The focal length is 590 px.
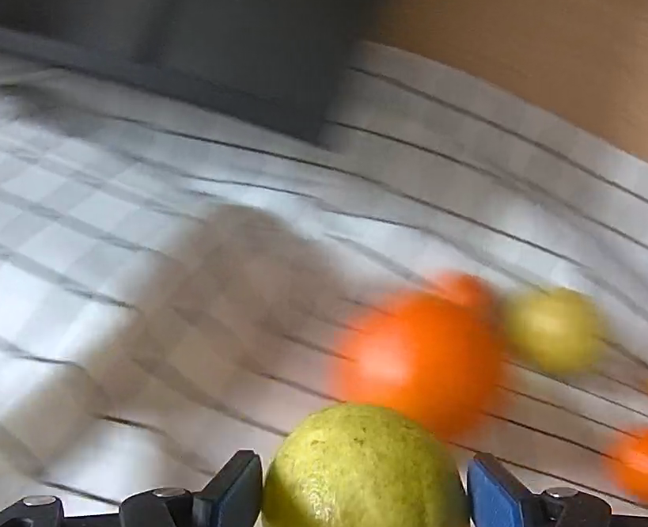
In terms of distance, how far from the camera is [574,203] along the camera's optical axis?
0.485m

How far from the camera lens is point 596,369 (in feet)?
1.401

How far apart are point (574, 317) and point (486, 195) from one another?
0.397ft

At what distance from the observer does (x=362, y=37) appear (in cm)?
34.5

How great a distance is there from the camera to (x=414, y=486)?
120 mm

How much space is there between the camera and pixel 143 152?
0.461m

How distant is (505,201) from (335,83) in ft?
0.558

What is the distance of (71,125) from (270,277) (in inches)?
9.58

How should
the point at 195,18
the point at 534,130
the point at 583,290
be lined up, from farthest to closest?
1. the point at 534,130
2. the point at 583,290
3. the point at 195,18

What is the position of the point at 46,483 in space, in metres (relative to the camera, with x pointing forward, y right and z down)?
(0.176, -0.096, 0.072)

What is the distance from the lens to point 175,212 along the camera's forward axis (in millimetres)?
308

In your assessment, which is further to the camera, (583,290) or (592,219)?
(592,219)

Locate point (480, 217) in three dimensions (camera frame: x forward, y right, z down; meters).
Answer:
(0.442, 0.119, -0.037)

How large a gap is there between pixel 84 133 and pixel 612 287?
44.9cm

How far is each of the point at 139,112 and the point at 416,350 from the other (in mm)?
333

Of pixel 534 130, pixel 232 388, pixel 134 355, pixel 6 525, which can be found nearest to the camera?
pixel 6 525

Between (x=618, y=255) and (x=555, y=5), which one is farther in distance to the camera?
(x=618, y=255)

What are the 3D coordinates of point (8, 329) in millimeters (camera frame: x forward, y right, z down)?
(217, -130, 24)

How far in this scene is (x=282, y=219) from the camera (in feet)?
1.355

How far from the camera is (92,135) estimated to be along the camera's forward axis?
0.457 metres

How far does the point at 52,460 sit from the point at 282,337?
158 millimetres

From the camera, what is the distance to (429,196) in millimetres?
451

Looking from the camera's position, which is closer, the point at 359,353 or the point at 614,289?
the point at 359,353
